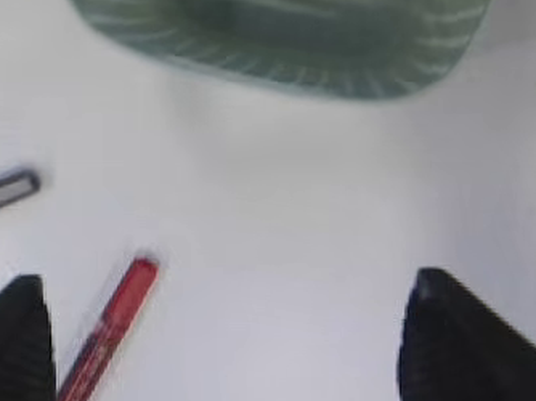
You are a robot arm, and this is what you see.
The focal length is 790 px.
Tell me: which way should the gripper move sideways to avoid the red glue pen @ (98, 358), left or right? right
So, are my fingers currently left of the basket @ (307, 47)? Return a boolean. true
